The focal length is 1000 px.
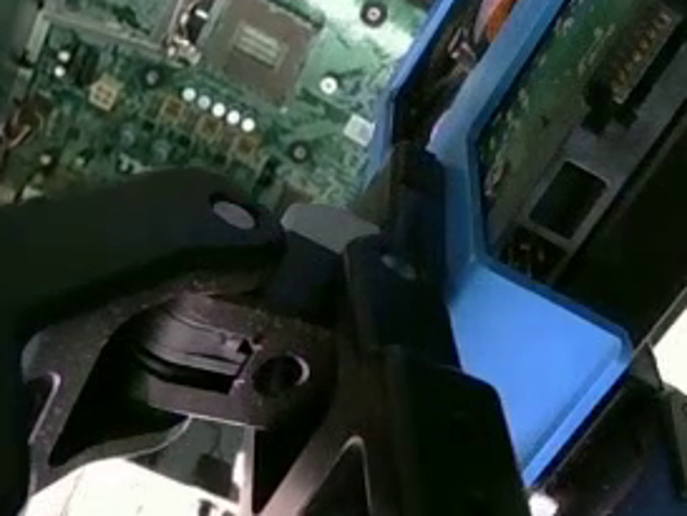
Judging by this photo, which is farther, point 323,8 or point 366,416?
point 323,8

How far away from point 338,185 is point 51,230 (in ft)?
1.276

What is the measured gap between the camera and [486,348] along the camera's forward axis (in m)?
0.125

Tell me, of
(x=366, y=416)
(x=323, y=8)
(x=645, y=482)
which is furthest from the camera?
(x=323, y=8)

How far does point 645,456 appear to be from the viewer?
121 mm

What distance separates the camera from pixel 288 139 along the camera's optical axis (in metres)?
0.476

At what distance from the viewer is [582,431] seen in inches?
5.15

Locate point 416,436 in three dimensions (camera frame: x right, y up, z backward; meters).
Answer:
(0.006, -0.016, -0.086)

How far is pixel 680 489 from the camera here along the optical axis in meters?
0.108

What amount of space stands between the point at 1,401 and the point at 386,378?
35mm

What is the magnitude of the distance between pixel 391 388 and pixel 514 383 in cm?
4.0

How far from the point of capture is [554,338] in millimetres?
124

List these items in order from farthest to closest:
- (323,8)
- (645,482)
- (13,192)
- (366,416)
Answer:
1. (13,192)
2. (323,8)
3. (645,482)
4. (366,416)

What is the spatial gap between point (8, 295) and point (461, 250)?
0.202 feet

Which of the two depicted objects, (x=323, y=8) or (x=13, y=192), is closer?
(x=323, y=8)

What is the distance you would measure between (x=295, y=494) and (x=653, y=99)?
63mm

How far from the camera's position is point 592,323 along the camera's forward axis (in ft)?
0.399

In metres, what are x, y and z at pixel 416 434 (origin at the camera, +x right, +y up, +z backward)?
(0.006, -0.015, -0.086)

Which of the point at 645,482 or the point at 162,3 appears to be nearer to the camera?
the point at 645,482

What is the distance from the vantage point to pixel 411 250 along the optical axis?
12.8cm

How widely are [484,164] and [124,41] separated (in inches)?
13.37

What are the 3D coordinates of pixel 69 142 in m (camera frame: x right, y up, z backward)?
(-0.128, 0.054, -0.486)

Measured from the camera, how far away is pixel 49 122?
18.98 inches
